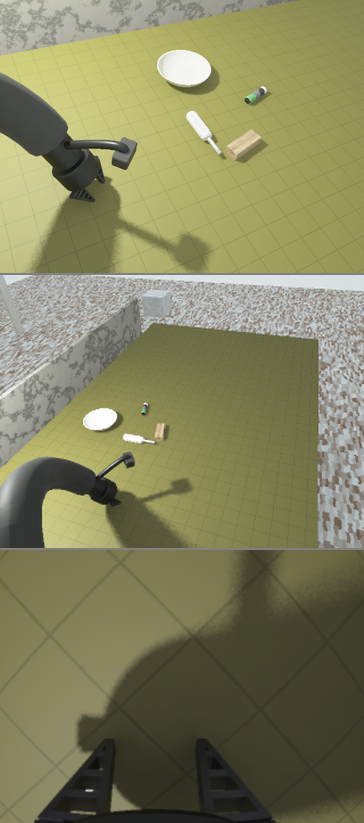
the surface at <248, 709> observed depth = 14.2 cm
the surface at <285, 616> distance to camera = 13.5 cm
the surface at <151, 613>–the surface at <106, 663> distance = 2.9 cm
